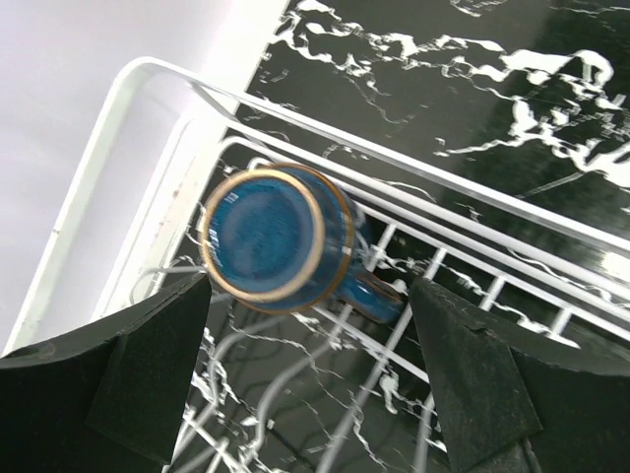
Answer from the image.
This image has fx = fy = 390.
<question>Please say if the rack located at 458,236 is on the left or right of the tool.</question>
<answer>right</answer>
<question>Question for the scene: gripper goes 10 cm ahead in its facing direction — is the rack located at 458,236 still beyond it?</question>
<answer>No.</answer>
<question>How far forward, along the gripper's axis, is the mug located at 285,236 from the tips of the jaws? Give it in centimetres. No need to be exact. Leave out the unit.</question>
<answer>1</answer>
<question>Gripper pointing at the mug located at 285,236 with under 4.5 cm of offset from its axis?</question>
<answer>Yes.</answer>
